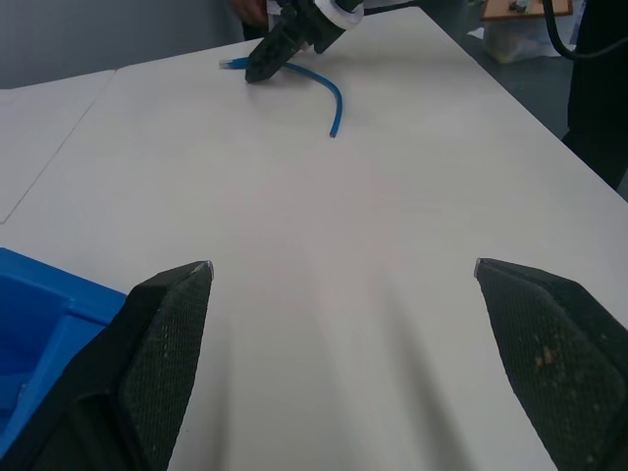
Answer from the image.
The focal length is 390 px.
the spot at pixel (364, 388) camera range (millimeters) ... 167
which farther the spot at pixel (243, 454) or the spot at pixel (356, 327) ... spot at pixel (356, 327)
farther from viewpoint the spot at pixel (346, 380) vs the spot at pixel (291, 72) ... spot at pixel (291, 72)
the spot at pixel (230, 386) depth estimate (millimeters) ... 174
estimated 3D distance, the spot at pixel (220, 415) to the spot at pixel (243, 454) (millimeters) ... 20
